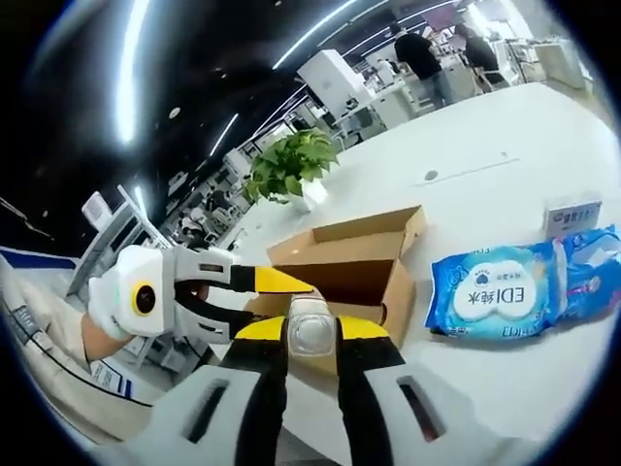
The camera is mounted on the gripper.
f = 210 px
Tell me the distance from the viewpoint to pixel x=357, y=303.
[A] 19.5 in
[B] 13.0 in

B

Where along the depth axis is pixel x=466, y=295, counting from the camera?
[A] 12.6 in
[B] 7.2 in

B

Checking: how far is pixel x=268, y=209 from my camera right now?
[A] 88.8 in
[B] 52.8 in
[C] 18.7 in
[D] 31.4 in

B

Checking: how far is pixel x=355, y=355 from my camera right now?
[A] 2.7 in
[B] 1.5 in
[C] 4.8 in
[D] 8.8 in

A

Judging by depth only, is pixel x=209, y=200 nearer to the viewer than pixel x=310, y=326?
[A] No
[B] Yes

A

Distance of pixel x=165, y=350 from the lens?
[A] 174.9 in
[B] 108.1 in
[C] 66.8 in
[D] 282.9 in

C

